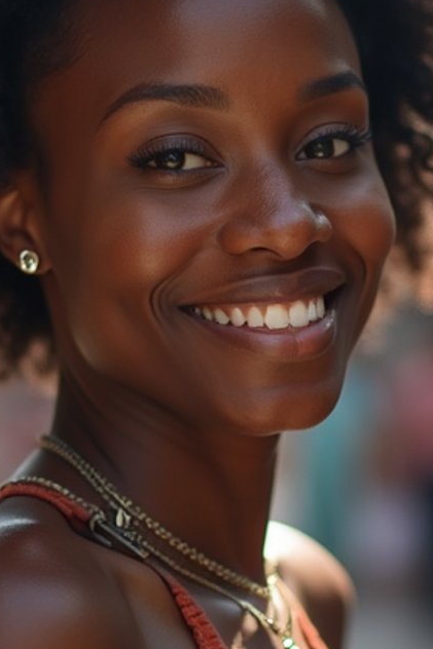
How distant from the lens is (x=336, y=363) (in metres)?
1.76

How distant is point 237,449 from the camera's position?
183 centimetres

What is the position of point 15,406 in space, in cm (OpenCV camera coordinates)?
(-165, 67, 1392)

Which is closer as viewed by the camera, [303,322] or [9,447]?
[303,322]

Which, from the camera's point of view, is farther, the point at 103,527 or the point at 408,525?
the point at 408,525

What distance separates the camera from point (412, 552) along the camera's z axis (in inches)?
546

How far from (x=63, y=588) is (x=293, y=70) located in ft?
1.98

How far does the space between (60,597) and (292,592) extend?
0.84 metres

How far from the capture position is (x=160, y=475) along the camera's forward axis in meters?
1.80

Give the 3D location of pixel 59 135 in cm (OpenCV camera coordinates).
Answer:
(-16, -19, 173)

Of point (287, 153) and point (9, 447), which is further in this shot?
point (9, 447)

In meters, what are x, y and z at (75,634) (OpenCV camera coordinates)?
(-0.11, 0.24, 1.32)

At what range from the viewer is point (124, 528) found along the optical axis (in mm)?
1743

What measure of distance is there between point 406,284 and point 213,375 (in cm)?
98

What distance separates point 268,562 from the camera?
6.86 ft

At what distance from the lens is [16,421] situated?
13807 mm

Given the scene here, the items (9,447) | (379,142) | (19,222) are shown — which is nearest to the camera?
(19,222)

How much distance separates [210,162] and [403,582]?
42.0 ft

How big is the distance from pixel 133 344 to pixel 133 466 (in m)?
0.16

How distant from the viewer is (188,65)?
5.38ft

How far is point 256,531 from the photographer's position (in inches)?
76.1

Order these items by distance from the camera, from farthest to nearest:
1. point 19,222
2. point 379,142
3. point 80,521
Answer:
point 379,142
point 19,222
point 80,521

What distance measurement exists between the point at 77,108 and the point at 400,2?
67 centimetres
